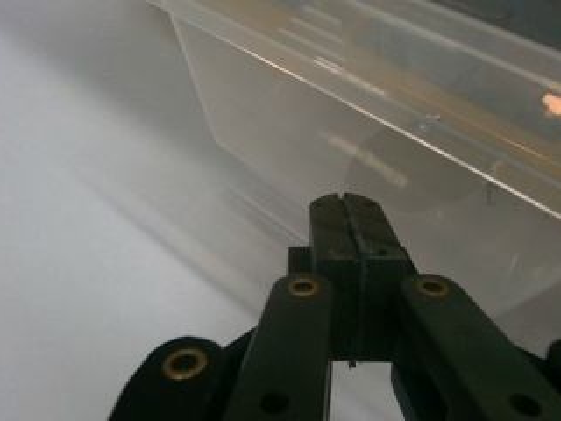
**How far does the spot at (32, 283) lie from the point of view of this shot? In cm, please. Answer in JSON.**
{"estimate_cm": 15.4}

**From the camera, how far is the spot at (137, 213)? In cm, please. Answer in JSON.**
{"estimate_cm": 16.5}

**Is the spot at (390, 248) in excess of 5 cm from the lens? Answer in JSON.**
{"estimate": true}

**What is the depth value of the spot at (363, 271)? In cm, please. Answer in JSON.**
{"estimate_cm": 7.8}

